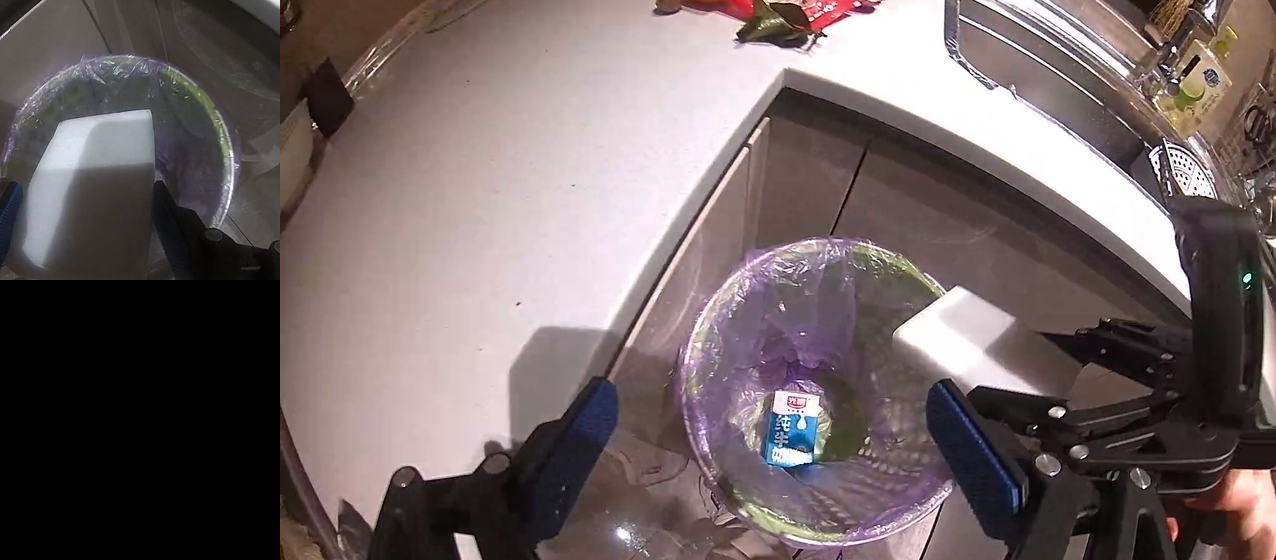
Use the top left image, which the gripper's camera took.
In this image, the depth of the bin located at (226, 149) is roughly 24 centimetres.
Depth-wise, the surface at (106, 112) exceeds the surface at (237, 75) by 13 centimetres.
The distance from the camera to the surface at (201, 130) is 27 centimetres.
